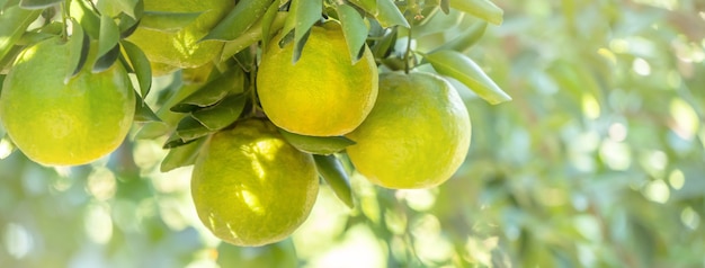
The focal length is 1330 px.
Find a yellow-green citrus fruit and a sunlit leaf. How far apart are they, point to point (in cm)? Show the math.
Yellow-green citrus fruit: at (252, 185), depth ≈ 72.6 cm
Sunlit leaf: at (467, 74), depth ≈ 75.2 cm
Difference in the image plane ≈ 13.4 cm
Depth difference = 75.2 - 72.6 = 2.6 cm
Straight-line distance = √(difference in the image plane² + depth difference²) = √(13.4² + 2.6²) = 13.6 cm
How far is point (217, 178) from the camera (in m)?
0.72
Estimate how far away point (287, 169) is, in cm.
73.0
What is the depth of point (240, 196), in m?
0.72
